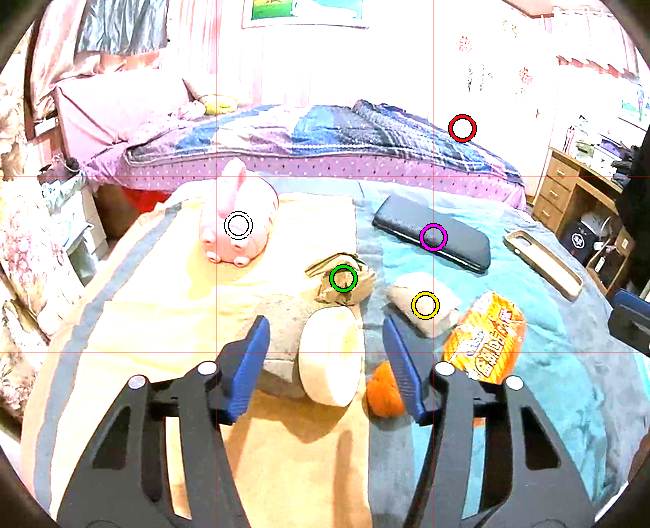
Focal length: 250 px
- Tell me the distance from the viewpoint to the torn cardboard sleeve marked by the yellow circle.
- approx. 7.2 in
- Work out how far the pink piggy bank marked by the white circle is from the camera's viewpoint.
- approx. 8.1 in
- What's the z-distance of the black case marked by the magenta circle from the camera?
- approx. 10.6 in
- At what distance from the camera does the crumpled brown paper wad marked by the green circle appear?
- approx. 7.7 in
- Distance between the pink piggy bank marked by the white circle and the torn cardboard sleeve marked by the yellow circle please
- approx. 6.6 in
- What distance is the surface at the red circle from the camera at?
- approx. 70.6 in
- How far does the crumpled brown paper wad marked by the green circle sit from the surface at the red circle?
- approx. 92.0 in
